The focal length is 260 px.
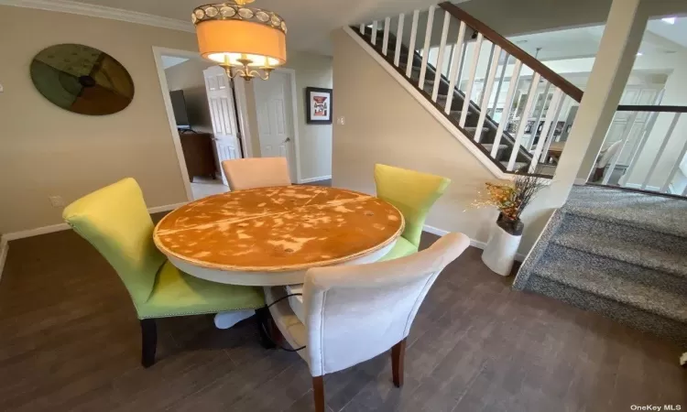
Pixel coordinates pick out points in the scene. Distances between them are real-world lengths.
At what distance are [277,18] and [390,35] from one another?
3088 millimetres

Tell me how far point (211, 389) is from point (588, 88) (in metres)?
2.90

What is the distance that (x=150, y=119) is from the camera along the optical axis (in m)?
3.08

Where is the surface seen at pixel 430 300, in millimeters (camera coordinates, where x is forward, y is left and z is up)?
(1852, -621, -680)

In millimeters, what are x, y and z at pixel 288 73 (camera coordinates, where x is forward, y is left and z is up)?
(4047, 869, 2076)

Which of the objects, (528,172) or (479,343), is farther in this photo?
(528,172)

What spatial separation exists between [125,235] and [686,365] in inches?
113

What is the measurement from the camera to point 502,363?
139 cm

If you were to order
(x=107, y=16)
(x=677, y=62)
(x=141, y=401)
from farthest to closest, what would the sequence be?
(x=677, y=62)
(x=107, y=16)
(x=141, y=401)

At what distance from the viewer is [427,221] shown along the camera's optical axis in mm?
2979

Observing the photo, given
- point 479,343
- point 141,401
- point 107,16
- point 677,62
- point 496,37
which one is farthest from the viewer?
point 677,62

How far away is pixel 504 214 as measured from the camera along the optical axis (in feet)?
6.97

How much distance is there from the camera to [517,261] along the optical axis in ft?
7.72

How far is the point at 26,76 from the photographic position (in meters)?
2.40

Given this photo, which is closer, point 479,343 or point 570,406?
point 570,406

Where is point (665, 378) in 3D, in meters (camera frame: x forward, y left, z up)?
(1.33, -1.65, -0.89)

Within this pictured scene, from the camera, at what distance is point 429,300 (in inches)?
72.8

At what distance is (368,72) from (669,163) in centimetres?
548

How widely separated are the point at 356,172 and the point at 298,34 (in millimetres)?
1958

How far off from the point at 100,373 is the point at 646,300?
3153 millimetres

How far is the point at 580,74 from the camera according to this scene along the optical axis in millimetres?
5977

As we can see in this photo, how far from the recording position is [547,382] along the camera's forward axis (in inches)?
51.0

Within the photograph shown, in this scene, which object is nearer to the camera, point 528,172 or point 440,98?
point 528,172
